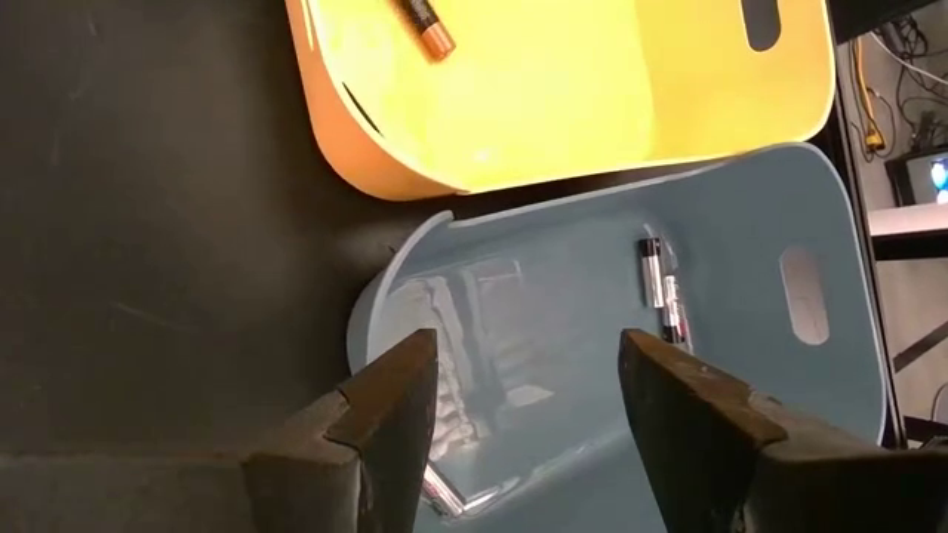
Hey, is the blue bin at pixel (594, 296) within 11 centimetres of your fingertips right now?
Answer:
no
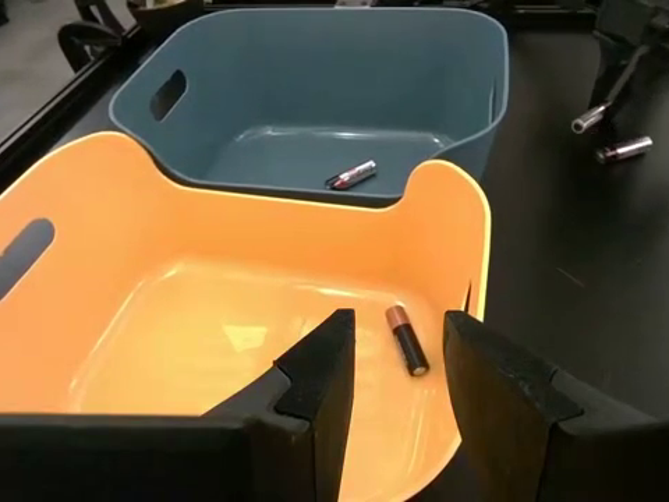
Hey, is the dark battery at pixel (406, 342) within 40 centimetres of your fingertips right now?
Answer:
yes
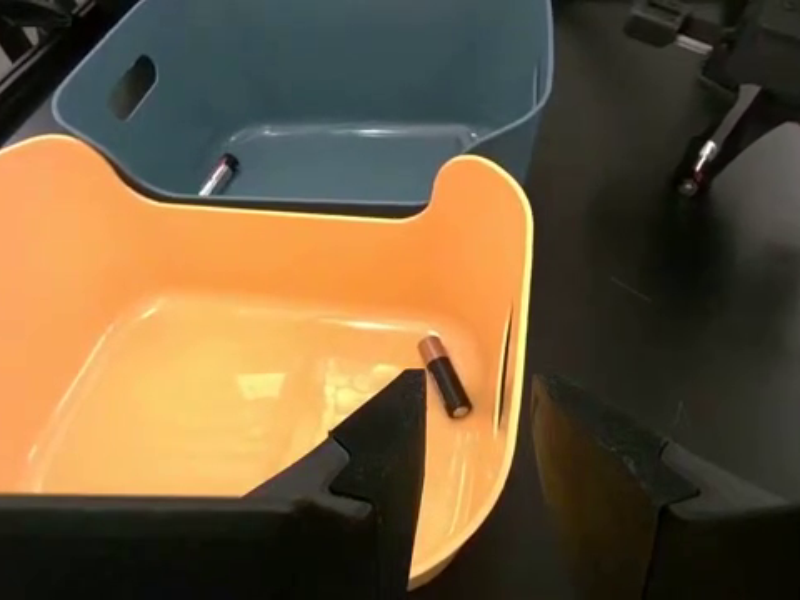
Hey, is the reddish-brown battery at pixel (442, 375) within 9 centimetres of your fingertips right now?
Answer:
no
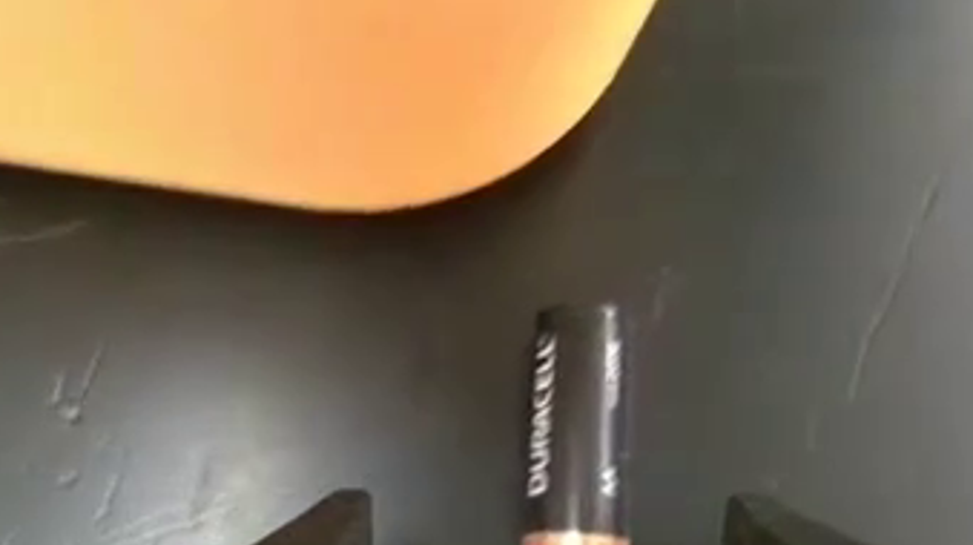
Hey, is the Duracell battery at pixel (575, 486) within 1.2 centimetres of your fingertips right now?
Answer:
no
